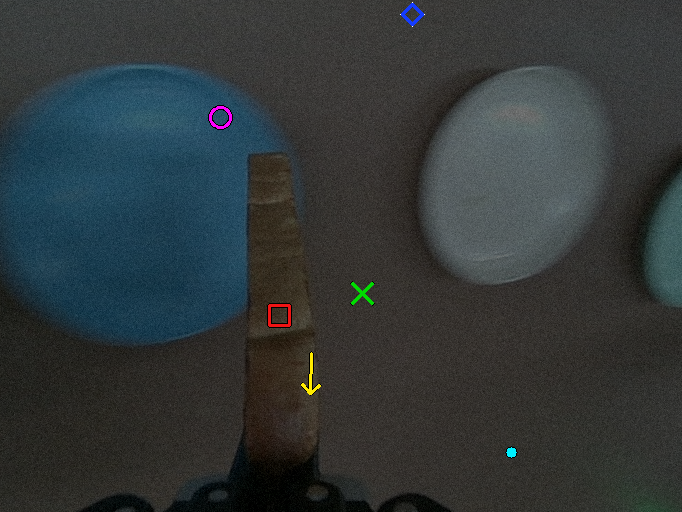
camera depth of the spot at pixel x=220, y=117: 37 cm
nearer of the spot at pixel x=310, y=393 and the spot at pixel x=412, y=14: the spot at pixel x=310, y=393
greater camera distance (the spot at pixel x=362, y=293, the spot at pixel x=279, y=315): the spot at pixel x=362, y=293
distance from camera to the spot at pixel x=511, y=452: 66 cm
